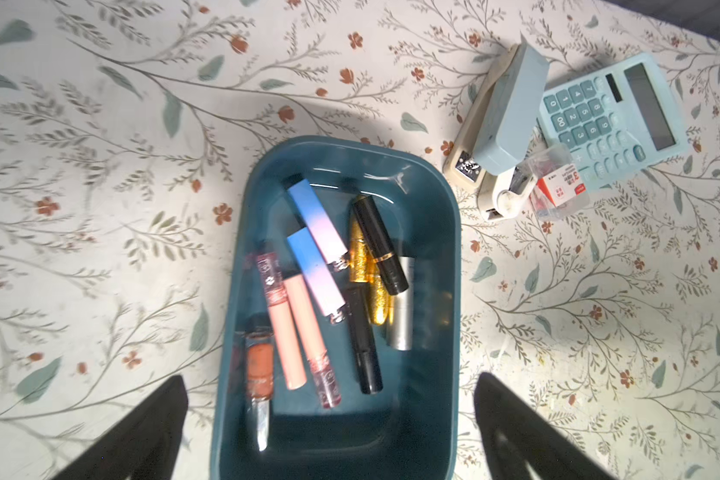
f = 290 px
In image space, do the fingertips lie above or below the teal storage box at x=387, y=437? The fingertips appear above the teal storage box at x=387, y=437 in the photo.
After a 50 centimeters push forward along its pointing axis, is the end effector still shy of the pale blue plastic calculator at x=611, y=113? no
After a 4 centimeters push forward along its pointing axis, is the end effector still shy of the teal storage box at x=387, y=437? yes
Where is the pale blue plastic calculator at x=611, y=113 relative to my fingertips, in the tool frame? Go 13.0 inches right, 1.7 inches up and 11.5 inches forward.
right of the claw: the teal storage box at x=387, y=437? yes
